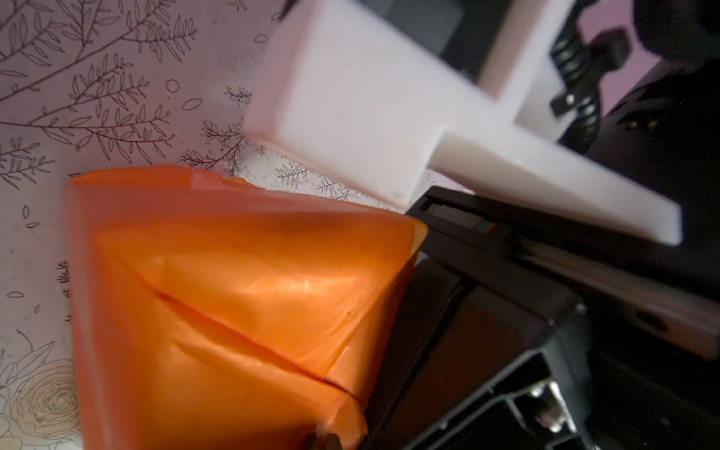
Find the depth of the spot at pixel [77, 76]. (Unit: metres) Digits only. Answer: 0.132
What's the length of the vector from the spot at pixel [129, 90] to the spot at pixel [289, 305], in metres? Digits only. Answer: 0.139
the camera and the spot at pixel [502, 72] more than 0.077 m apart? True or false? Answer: false
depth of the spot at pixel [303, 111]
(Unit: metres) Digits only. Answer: 0.047
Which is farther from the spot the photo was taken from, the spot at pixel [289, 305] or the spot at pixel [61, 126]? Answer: spot at pixel [61, 126]
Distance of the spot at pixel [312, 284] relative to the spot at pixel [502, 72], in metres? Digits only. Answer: 0.050
